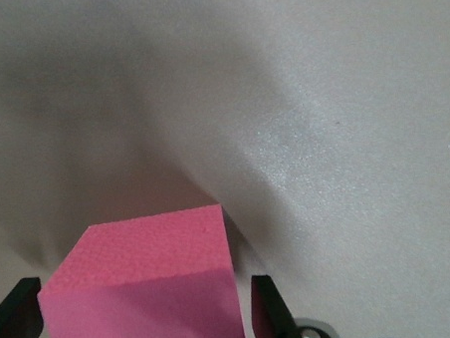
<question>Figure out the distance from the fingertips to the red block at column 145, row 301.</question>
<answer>5.6 centimeters</answer>
